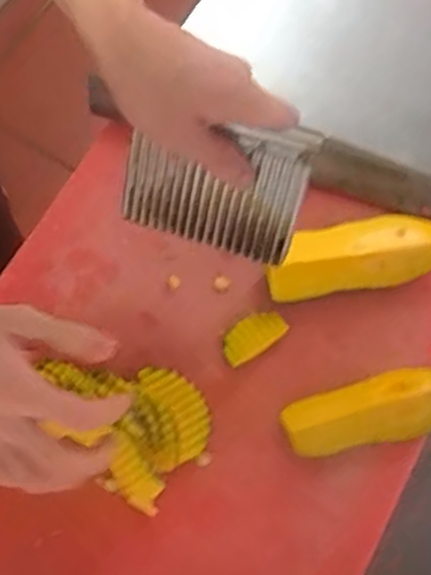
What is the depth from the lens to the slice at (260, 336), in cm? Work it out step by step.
Edges: (223, 355), (281, 316)
True span across the line of sight ~ 5.5 cm
Span in the image = sqrt((281 - 223)**2 + (355 - 316)**2) = 70 px
Focal length ~ 680 px
Distance from the camera = focal length * true span / span in the image = 680 * 5.5 / 70 = 53.4 cm
